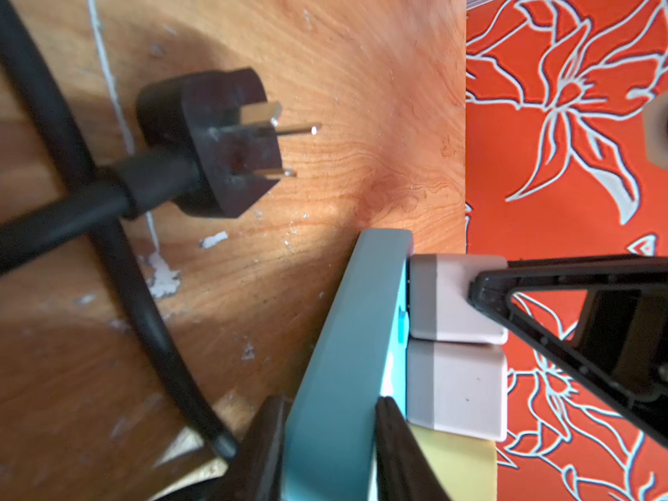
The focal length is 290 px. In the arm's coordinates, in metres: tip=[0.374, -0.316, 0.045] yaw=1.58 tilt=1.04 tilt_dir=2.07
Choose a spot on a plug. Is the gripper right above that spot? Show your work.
Plug: at (208, 112)
Going straight down, the gripper lands at: (264, 385)
Gap right in the image ≈ -0.035 m
Gap up in the image ≈ 0.081 m
Image right, in the arm's axes = (cos(yaw), sin(yaw)) = (cos(1.58), sin(1.58)) = (-0.009, 1.000)
Image up, in the arm's axes = (-sin(yaw), cos(yaw)) = (-1.000, -0.009)
Move = gap right × image right + gap up × image up = -0.035 × (-0.009, 1.000) + 0.081 × (-1.000, -0.009) = (-0.081, -0.036) m
Goal = tip + move = (0.374, -0.316) + (-0.081, -0.036) = (0.293, -0.352) m
Length of the move = √((-0.081)² + (-0.036)²) = 0.089 m
Lined up (within 0.02 m)? 0.089 ≥ 0.02, so no
